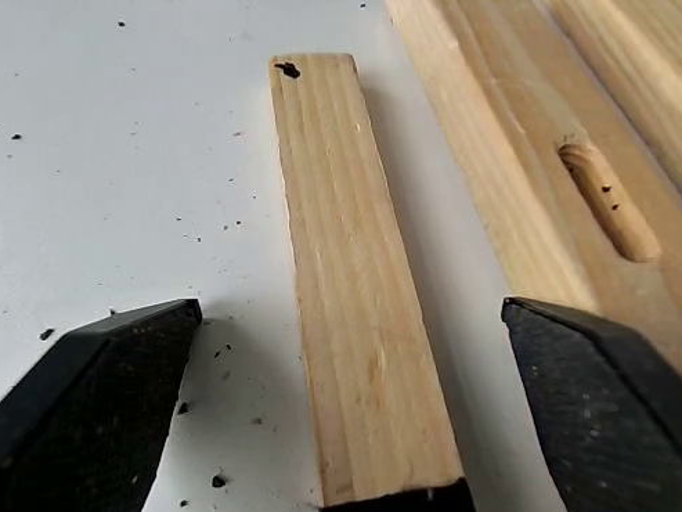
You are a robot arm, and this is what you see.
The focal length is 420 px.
Pixel (x=371, y=253) or pixel (x=208, y=150): which one is farther away from the camera?
pixel (x=208, y=150)
Do you have the longer slotted pale wooden leg in sight? True or false?
true
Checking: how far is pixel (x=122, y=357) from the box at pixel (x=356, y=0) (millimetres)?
I can't tell, because I don't see any box.
How far away does pixel (x=404, y=140) sit from the point where this was shot (millimetres)?
about 128 mm
